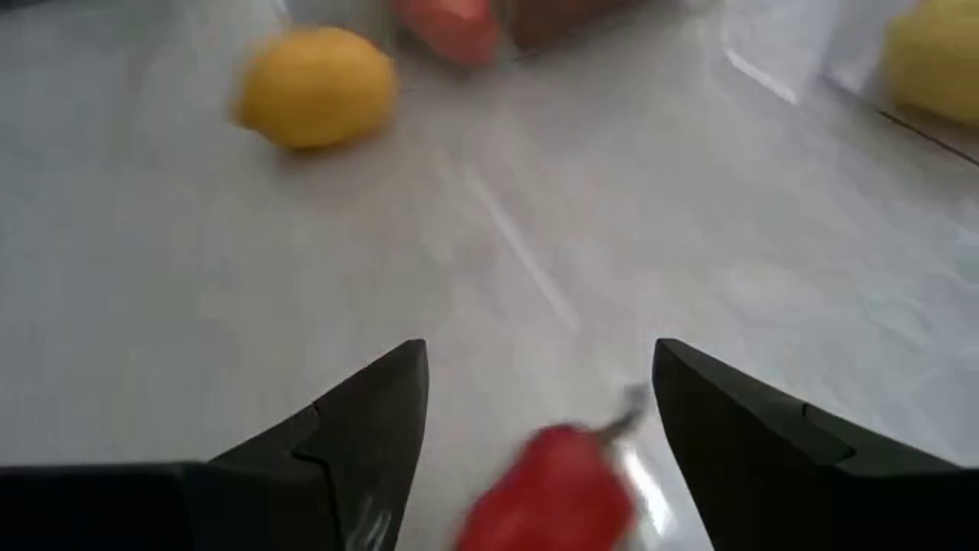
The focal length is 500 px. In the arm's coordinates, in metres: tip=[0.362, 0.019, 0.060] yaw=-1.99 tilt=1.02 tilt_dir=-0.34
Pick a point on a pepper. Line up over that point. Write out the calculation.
Pepper: pixel (556, 507)
Where the gripper would land: (550, 450)
Offset right in the picture ≈ 0.001 m
Offset up in the picture ≈ -0.017 m
Picture right, in the arm's axes = (cos(yaw), sin(yaw)) = (cos(-1.99), sin(-1.99)) = (-0.407, -0.913)
Picture up, in the arm's axes = (-sin(yaw), cos(yaw)) = (0.913, -0.407)
Move = offset right * picture right + offset up * picture up = 0.001 * (-0.407, -0.913) + (-0.017) * (0.913, -0.407) = (-0.016, 0.006) m
New position = tip + move = (0.362, 0.019) + (-0.016, 0.006) = (0.346, 0.025) m
Distance to move = sqrt((-0.016)^2 + 0.006^2) = 0.017 m
Lined up to begin with (within 0.02 m)? 0.017 < 0.02, so yes
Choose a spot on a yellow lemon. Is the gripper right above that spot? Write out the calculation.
Yellow lemon: pixel (321, 83)
Where the gripper would land: (550, 450)
Offset right in the picture ≈ -0.093 m
Offset up in the picture ≈ 0.159 m
Picture right, in the arm's axes = (cos(yaw), sin(yaw)) = (cos(-1.99), sin(-1.99)) = (-0.407, -0.913)
Picture up, in the arm's axes = (-sin(yaw), cos(yaw)) = (0.913, -0.407)
Move = offset right * picture right + offset up * picture up = -0.093 * (-0.407, -0.913) + 0.159 * (0.913, -0.407) = (0.183, 0.020) m
New position = tip + move = (0.362, 0.019) + (0.183, 0.020) = (0.545, 0.039) m
Distance to move = sqrt(0.183^2 + 0.020^2) = 0.184 m
Lined up (within 0.02 m)? 0.184 >= 0.02, so no
